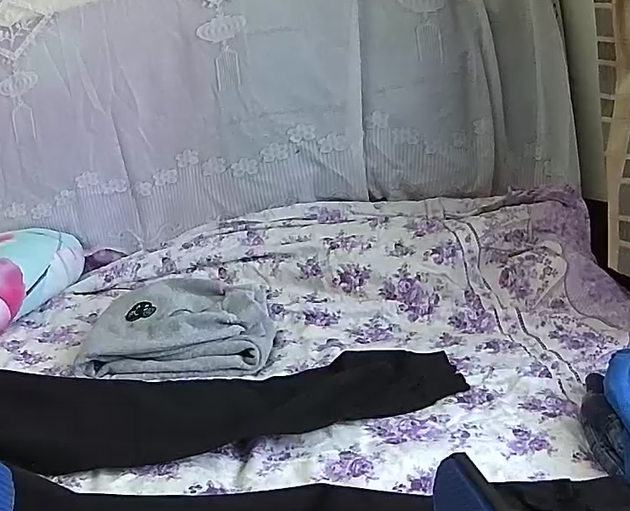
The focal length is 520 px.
What depth does the camera see the surface at (212, 230) at? Use inches.
=> 37.8in
When you look at this picture and think about how far things are from the camera, which would you say is nearer, the surface at (167, 379) or the surface at (278, 92)?
=> the surface at (167, 379)
Tell me the distance from the viewpoint to the surface at (513, 191). Use inches.
=> 38.4in
What is the Euclidean distance between the surface at (167, 379) and the surface at (277, 263)? Use inches.
=> 13.6in
Camera distance of the surface at (277, 263)? Use inches.
=> 34.6in
